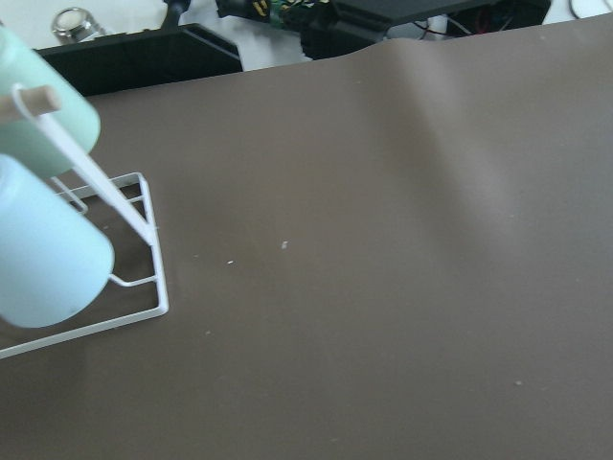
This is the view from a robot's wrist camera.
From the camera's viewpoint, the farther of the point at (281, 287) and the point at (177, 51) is the point at (177, 51).
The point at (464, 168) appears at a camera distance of 0.394 metres.
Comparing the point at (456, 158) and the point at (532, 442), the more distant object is the point at (456, 158).
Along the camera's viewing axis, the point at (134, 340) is 0.342 metres out.
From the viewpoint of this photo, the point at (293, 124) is 0.425 metres away.
